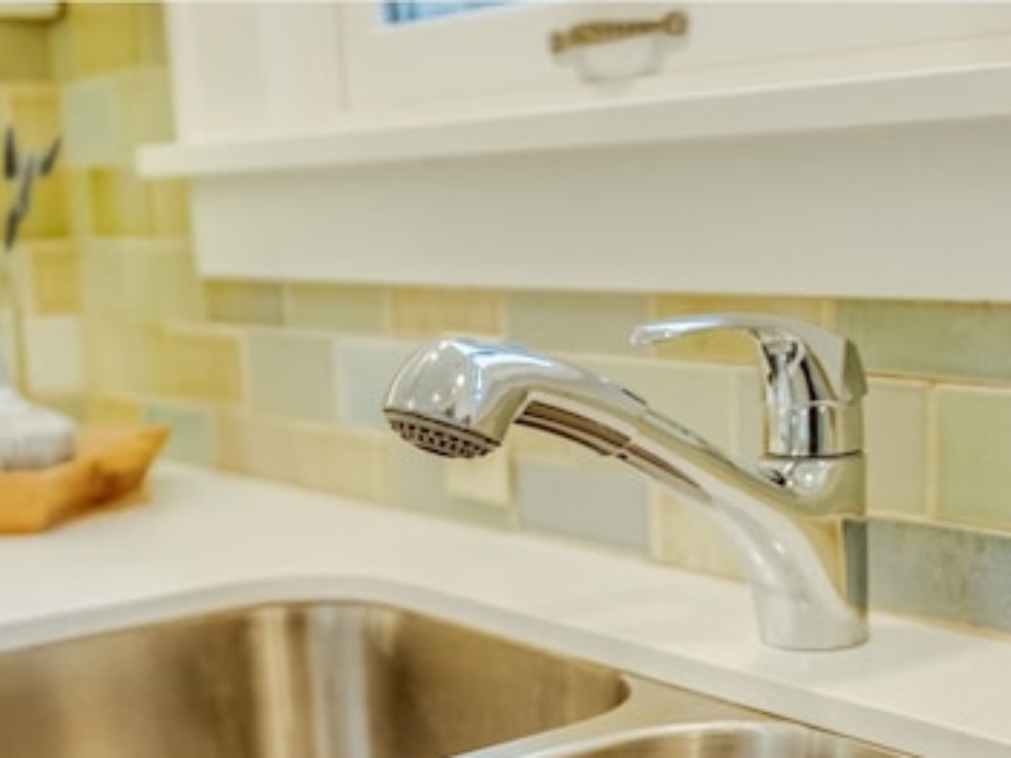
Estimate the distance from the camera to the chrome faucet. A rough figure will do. 1.3 meters.
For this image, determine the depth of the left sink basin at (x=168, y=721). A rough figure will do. 1.6 meters.
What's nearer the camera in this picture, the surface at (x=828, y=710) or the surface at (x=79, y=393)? The surface at (x=828, y=710).
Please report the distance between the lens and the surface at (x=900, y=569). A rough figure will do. 1.4 meters.
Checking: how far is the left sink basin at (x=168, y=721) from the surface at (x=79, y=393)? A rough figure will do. 0.7 meters.
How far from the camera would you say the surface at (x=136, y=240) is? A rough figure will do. 2.1 meters.
